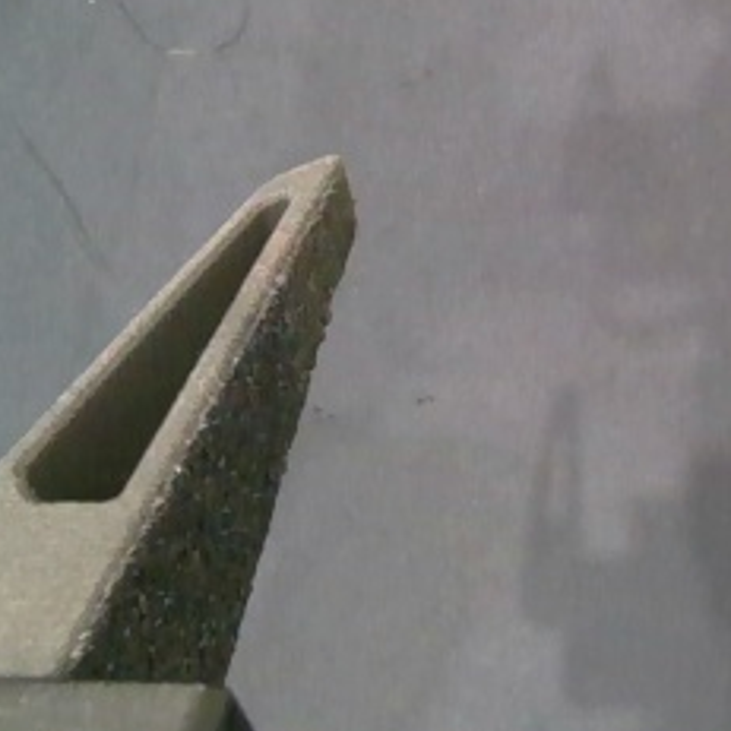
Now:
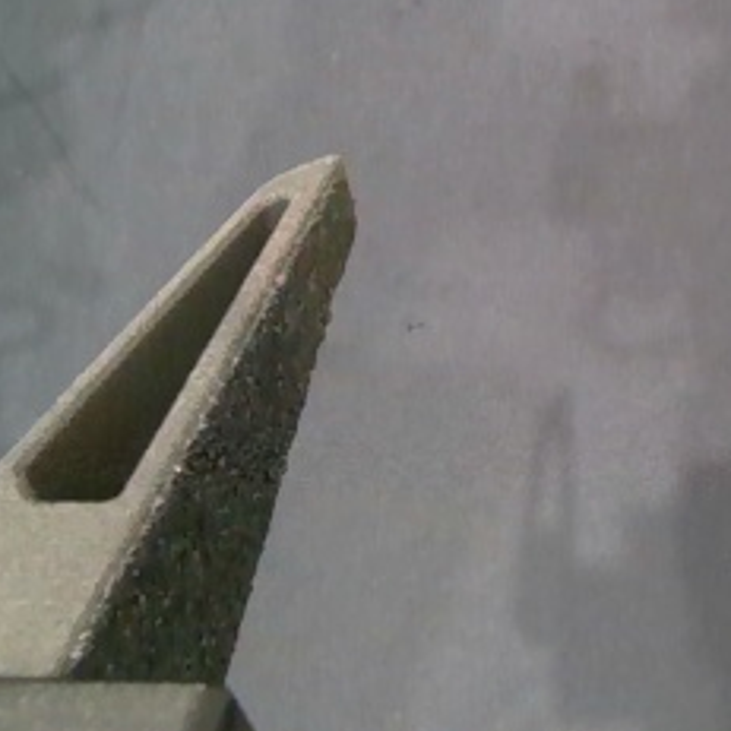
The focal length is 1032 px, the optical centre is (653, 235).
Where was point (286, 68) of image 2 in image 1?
[298, 138]
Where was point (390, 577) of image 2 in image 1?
[400, 650]
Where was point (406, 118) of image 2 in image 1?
[417, 190]
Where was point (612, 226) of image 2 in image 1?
[621, 300]
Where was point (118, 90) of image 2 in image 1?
[133, 159]
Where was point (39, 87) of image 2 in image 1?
[55, 155]
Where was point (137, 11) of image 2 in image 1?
[151, 79]
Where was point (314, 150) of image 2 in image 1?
hidden
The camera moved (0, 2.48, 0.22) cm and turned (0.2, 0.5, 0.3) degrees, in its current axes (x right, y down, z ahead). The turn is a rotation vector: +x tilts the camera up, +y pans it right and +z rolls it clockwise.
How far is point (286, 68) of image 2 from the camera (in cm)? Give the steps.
Match in image 1: (298, 138)
Lens distortion: small
Without the rotation = (298, 138) rotated by (-0.2, -0.5, -0.3) degrees = (288, 143)
Parallax in y = 143 - 68 = 75 px
Pixels from centre = 143 - 235 = -92 px
Depth = (focal length * move down - pixels from centre * move ahead) / parallax = (1032 * 2.48 - (-92) * 0.22) / 75 = (2559.36 - (-20.24)) / 75 = 2579.6 / 75 = 34.4 cm
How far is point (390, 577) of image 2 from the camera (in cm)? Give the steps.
Match in image 1: (400, 650)
Lens distortion: small
Without the rotation = (400, 650) rotated by (-0.2, -0.5, -0.3) degrees = (392, 656)
Parallax in y = 656 - 577 = 79 px
Pixels from centre = 656 - 235 = 421 px
Depth = (focal length * move down - pixels from centre * move ahead) / parallax = (1032 * 2.48 - 421 * 0.22) / 79 = (2559.36 - 92.62) / 79 = 2466.74 / 79 = 31.2 cm
